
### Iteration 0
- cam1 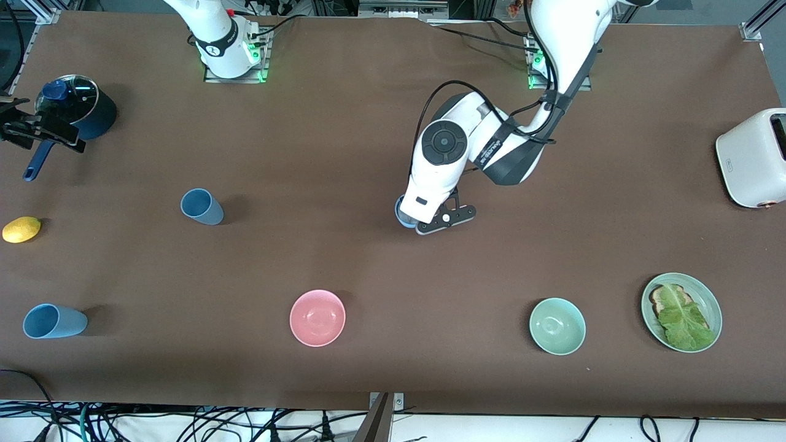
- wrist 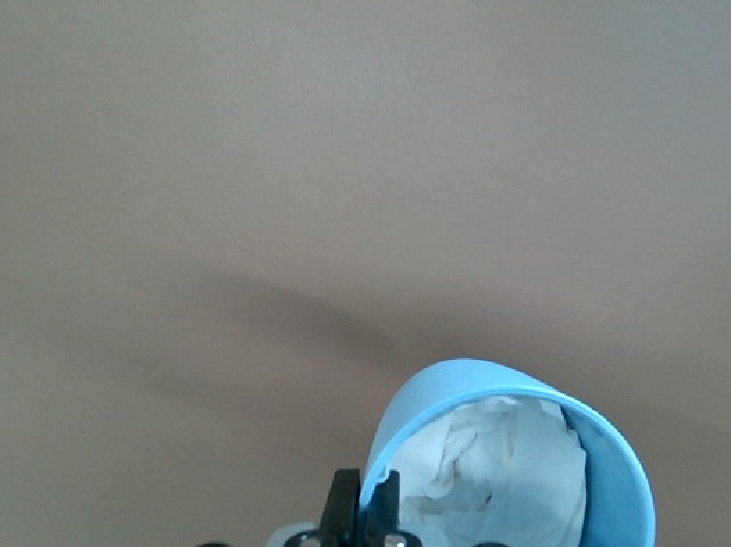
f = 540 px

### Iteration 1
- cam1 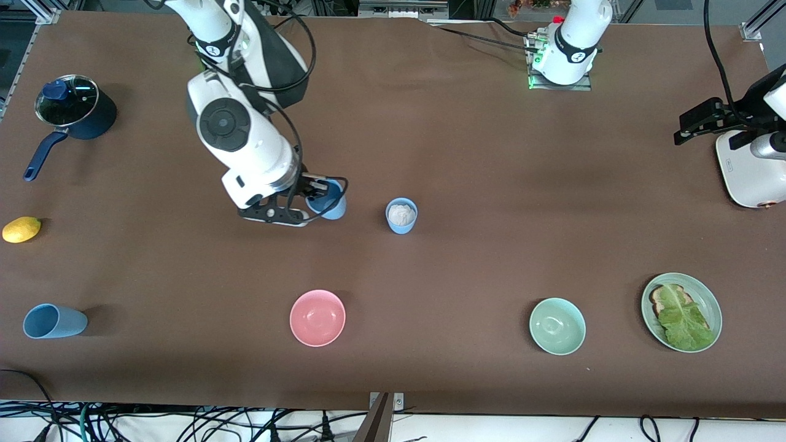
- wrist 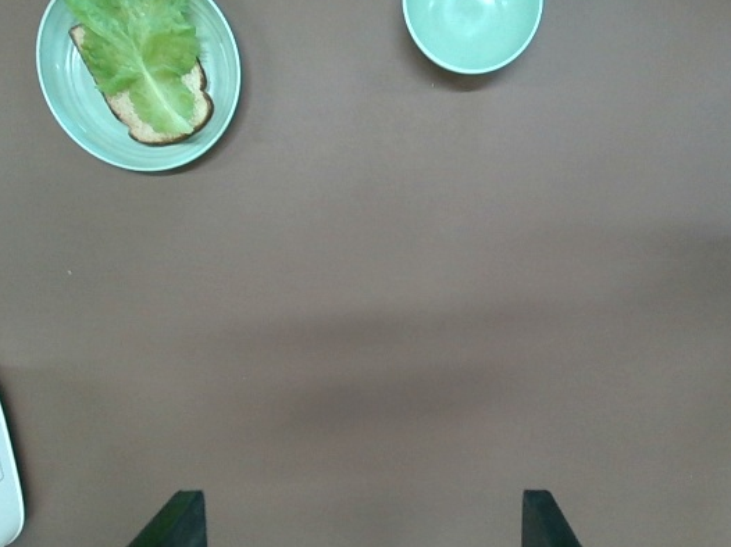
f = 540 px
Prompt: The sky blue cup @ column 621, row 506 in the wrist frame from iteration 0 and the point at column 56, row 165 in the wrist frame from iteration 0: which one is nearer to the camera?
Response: the sky blue cup @ column 621, row 506 in the wrist frame from iteration 0

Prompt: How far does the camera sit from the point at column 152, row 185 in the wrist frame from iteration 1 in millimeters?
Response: 601 millimeters

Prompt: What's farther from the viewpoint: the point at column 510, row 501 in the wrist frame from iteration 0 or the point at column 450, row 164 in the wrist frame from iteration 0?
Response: the point at column 450, row 164 in the wrist frame from iteration 0

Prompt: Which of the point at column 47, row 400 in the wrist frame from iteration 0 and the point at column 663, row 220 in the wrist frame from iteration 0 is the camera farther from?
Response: the point at column 47, row 400 in the wrist frame from iteration 0

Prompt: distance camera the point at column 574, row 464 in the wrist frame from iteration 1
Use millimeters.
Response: 638 millimeters

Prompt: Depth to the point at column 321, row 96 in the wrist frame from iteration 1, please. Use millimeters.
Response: 583 millimeters

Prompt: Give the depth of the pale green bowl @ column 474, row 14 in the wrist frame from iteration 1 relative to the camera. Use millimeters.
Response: 556 millimeters

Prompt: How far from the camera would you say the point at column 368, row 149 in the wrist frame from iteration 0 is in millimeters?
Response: 283 millimeters

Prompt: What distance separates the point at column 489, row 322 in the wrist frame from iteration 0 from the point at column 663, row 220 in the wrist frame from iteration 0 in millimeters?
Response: 106 millimeters

